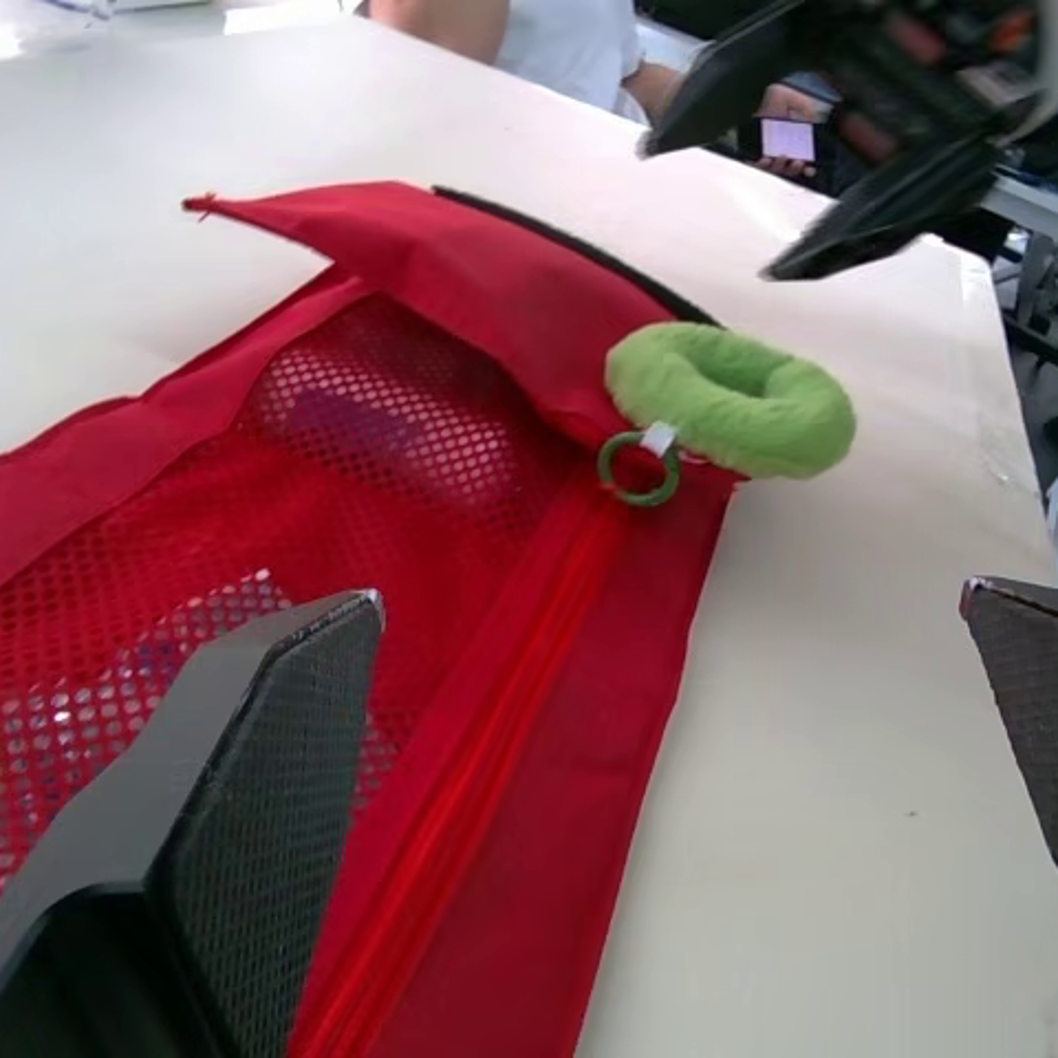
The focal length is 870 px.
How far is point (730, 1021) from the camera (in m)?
0.175
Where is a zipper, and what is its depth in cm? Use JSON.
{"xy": [400, 935], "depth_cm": 15.6}
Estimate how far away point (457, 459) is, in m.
0.246
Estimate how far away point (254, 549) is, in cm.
21.0
